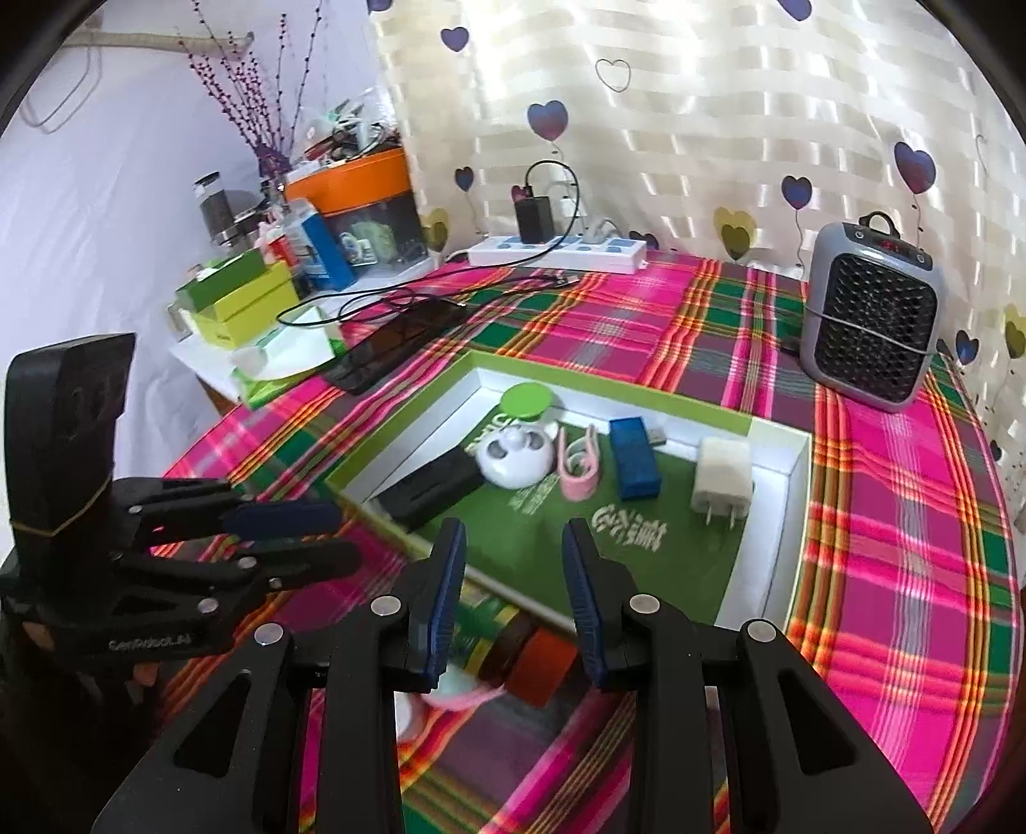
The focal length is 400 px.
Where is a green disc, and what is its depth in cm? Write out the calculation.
Pixel: (526, 399)
Edge pixels: (499, 401), (553, 401)
Apparent span = 553 - 499 = 54 px
Actual span ≈ 3.3 cm
Distance from the camera = focal length * actual span / apparent span = 400 * 3.3 / 54 = 24.4 cm
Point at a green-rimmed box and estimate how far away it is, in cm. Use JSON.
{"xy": [780, 514], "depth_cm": 17.7}
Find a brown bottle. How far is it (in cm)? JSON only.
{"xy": [513, 655], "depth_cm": 11.6}
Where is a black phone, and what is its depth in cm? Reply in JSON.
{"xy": [392, 350], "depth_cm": 37.3}
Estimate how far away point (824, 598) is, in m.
0.136
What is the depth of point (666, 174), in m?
0.411
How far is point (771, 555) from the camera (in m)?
0.162
